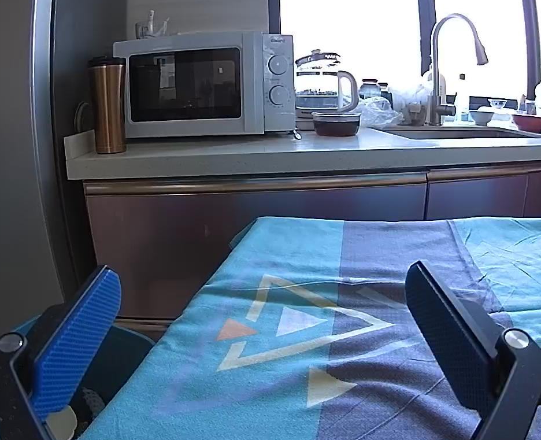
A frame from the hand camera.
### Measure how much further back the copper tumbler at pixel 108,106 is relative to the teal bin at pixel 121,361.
Roughly 0.29 m.

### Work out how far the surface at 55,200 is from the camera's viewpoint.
Roughly 0.61 m.

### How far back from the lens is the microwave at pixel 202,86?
Roughly 0.79 m.

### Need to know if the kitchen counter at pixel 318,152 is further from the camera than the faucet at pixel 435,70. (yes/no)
No.

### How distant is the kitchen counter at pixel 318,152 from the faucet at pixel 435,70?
Roughly 0.79 m.

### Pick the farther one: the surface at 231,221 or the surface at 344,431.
The surface at 231,221.

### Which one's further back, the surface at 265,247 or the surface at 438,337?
The surface at 265,247.

